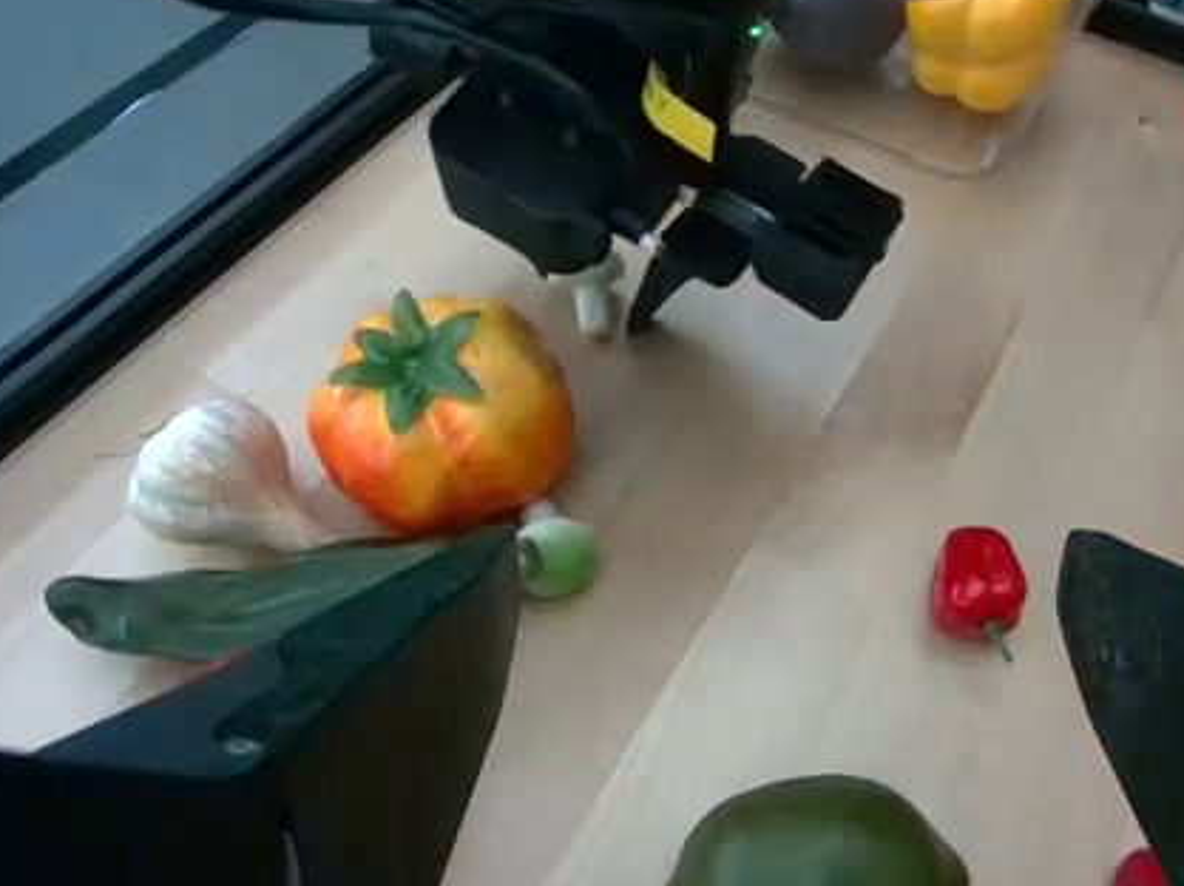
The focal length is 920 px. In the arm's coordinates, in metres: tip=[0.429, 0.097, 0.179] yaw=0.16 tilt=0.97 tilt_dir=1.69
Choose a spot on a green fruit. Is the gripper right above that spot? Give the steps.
Green fruit: at (819, 841)
Spot straight below the gripper: (729, 832)
Error right in the image: about 0.022 m
Error up in the image: about -0.004 m
Image right, in the arm's axes = (cos(yaw), sin(yaw)) = (cos(0.16), sin(0.16)) = (0.987, 0.159)
Image up, in the arm's axes = (-sin(yaw), cos(yaw)) = (-0.159, 0.987)
Move = error right * image right + error up * image up = 0.022 * (0.987, 0.159) + (-0.004) * (-0.159, 0.987) = (0.022, 0.000) m
New position = tip + move = (0.429, 0.097) + (0.022, 0.000) = (0.451, 0.097) m
Length of the move = sqrt(0.022^2 + 0.000^2) = 0.022 m
Lined up (within 0.02 m)? 0.022 >= 0.02, so no
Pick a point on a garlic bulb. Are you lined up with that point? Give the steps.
Garlic bulb: at (211, 469)
Spot straight below the gripper: (729, 832)
Error right in the image: about -0.157 m
Error up in the image: about 0.100 m
Image right, in the arm's axes = (cos(yaw), sin(yaw)) = (cos(0.16), sin(0.16)) = (0.987, 0.159)
Image up, in the arm's axes = (-sin(yaw), cos(yaw)) = (-0.159, 0.987)
Move = error right * image right + error up * image up = -0.157 * (0.987, 0.159) + 0.100 * (-0.159, 0.987) = (-0.171, 0.074) m
New position = tip + move = (0.429, 0.097) + (-0.171, 0.074) = (0.258, 0.171) m
Length of the move = sqrt((-0.171)^2 + 0.074^2) = 0.186 m
Lined up (within 0.02 m)? 0.186 >= 0.02, so no
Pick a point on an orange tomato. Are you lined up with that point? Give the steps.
Orange tomato: at (438, 416)
Spot straight below the gripper: (729, 832)
Error right in the image: about -0.086 m
Error up in the image: about 0.108 m
Image right, in the arm's axes = (cos(yaw), sin(yaw)) = (cos(0.16), sin(0.16)) = (0.987, 0.159)
Image up, in the arm's axes = (-sin(yaw), cos(yaw)) = (-0.159, 0.987)
Move = error right * image right + error up * image up = -0.086 * (0.987, 0.159) + 0.108 * (-0.159, 0.987) = (-0.102, 0.093) m
New position = tip + move = (0.429, 0.097) + (-0.102, 0.093) = (0.327, 0.190) m
Length of the move = sqrt((-0.102)^2 + 0.093^2) = 0.138 m
Lined up (within 0.02 m)? 0.138 >= 0.02, so no
